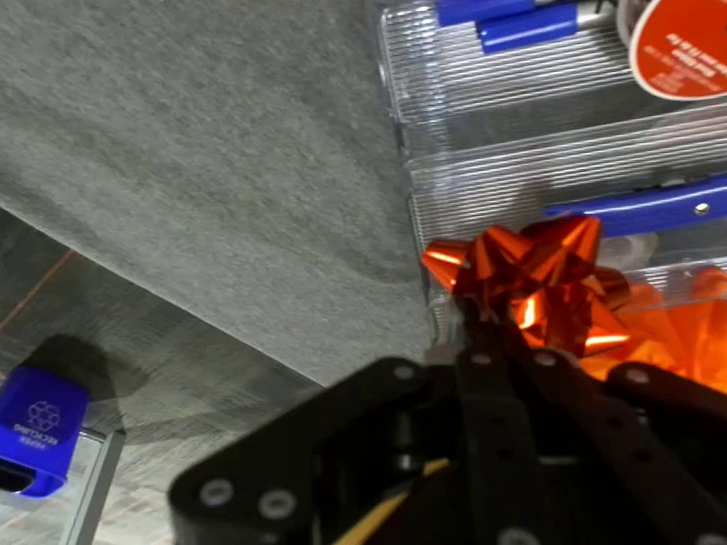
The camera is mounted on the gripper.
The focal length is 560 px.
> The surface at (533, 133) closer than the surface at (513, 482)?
nope
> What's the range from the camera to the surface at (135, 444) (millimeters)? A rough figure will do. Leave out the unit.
2156
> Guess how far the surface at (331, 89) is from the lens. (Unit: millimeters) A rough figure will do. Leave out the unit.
314
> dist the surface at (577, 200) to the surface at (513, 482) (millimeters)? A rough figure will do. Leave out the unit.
265
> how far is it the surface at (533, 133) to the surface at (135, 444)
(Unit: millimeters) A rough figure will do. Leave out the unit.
2218
